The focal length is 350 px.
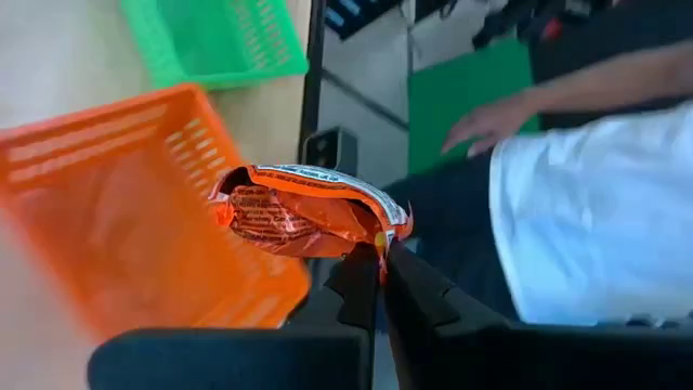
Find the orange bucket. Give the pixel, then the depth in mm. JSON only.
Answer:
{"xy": [130, 206], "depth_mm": 223}

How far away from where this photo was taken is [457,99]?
1991mm

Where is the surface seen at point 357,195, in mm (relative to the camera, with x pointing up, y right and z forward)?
(1, 3, 100)

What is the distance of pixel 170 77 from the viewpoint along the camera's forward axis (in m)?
0.224

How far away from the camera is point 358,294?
7.0 cm

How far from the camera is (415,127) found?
209.7cm

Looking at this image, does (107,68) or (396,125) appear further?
(396,125)

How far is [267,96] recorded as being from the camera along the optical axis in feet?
1.076

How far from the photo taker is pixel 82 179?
0.207 metres

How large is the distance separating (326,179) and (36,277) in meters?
0.189

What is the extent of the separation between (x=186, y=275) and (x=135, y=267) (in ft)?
0.106

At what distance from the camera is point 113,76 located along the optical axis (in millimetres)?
233

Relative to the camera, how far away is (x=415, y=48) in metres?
2.393

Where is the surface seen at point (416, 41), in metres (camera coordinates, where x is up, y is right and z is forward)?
(1.090, 0.471, 2.436)

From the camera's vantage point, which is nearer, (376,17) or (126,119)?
(126,119)

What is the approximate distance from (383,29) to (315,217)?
228.7 centimetres

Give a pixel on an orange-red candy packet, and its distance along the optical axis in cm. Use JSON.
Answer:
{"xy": [309, 211], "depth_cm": 10.5}

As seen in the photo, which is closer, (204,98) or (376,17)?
(204,98)

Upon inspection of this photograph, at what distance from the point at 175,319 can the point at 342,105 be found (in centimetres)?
156.2
